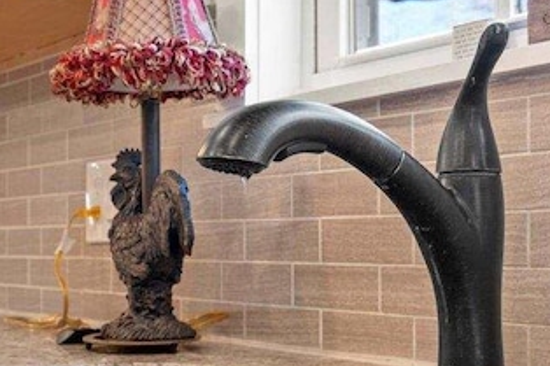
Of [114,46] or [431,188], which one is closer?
[431,188]

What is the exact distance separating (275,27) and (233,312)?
39cm

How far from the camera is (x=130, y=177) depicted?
1.33 meters

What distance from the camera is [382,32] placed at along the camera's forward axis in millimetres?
1421

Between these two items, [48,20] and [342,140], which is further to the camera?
[48,20]

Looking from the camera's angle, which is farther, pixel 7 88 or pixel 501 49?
pixel 7 88

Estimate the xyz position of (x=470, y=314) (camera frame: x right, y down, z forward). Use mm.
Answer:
(170, 115, 926)

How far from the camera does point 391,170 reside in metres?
0.89

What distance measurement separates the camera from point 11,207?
203 cm

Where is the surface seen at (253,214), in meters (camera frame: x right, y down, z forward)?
(-0.03, 0.04, 1.40)

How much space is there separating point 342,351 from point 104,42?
1.54ft

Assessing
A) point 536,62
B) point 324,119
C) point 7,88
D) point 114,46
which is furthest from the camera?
point 7,88

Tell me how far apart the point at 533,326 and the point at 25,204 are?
3.89 ft

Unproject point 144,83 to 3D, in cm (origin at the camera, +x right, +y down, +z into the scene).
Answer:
(-16, -12, 125)

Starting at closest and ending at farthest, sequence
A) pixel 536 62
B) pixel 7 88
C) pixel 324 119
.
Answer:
pixel 324 119 → pixel 536 62 → pixel 7 88

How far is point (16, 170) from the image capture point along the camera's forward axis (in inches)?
79.0

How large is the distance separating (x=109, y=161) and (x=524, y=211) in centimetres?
82

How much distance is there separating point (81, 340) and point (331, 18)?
55 cm

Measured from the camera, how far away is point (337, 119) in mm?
852

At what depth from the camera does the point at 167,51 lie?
4.06 ft

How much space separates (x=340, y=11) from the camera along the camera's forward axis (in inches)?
56.9

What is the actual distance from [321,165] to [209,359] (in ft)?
0.91

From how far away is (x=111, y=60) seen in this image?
4.06 ft
